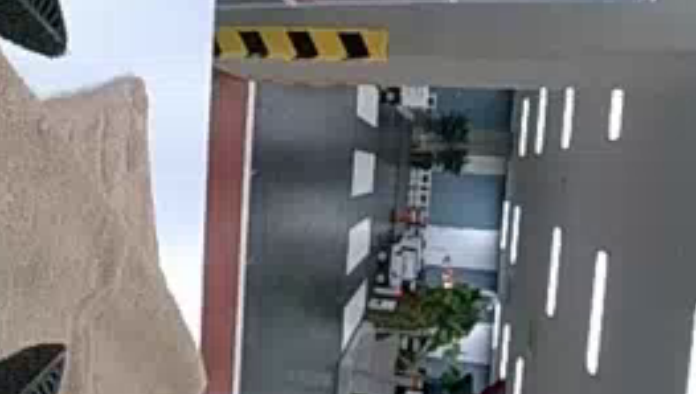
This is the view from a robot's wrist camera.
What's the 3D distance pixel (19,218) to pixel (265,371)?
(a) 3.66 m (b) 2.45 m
(a)
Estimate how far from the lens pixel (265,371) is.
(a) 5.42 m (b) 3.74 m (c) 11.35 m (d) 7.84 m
(b)
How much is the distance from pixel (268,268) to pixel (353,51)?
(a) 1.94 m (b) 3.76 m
(a)
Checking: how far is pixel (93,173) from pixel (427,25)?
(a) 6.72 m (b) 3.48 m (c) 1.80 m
(c)
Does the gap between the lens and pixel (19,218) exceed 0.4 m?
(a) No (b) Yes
(a)
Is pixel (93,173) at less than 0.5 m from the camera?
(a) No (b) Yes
(b)
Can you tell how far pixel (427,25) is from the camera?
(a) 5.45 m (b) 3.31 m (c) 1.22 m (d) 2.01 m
(d)
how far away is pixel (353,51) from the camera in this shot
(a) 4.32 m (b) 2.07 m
(b)
